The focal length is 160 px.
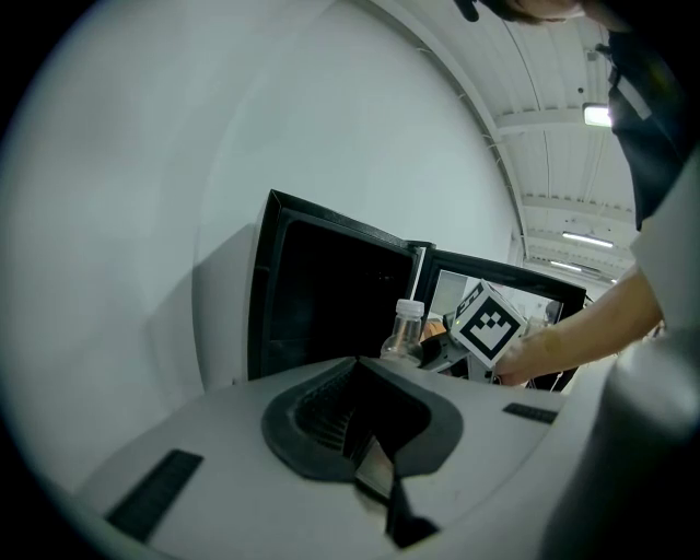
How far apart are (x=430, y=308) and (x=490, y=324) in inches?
9.60

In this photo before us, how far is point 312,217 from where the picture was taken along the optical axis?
0.24m

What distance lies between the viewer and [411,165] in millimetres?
781

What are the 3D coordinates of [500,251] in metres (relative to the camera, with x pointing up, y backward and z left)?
(0.425, -2.051, -2.318)

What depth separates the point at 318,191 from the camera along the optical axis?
575 mm

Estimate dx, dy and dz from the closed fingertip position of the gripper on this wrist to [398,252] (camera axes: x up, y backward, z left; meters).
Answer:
(0.115, -0.265, -0.101)

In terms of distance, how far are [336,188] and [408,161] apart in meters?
0.49

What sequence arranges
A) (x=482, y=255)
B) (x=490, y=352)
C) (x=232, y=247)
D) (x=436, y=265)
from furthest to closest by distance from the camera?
(x=482, y=255) → (x=232, y=247) → (x=436, y=265) → (x=490, y=352)

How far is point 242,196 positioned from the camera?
1.444ft

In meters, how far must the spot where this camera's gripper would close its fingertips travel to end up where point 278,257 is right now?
0.18

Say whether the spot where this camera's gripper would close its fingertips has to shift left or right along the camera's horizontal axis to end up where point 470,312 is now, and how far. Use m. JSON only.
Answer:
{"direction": "right", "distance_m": 0.133}

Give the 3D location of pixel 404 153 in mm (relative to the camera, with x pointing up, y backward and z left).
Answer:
(665, -736, -278)

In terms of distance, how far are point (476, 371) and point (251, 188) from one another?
695mm

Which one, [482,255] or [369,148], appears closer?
[369,148]

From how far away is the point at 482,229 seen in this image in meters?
1.48

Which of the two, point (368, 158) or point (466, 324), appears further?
point (368, 158)

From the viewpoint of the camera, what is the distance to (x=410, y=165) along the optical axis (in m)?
0.78

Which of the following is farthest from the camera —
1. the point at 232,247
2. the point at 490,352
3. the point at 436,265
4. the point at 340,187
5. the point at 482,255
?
the point at 482,255

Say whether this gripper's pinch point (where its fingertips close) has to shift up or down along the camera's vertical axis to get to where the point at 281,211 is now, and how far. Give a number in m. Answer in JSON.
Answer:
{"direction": "up", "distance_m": 0.147}

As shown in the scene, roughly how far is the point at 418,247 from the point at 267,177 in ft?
1.72

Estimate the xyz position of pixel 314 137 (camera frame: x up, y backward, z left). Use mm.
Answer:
(535, -505, 142)

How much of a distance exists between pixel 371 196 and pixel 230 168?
562mm

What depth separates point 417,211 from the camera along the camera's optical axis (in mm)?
873

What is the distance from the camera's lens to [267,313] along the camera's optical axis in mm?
229

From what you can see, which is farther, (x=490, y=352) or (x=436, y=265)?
(x=436, y=265)

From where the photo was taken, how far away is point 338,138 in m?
0.55

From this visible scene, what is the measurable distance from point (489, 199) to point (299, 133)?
6.875ft
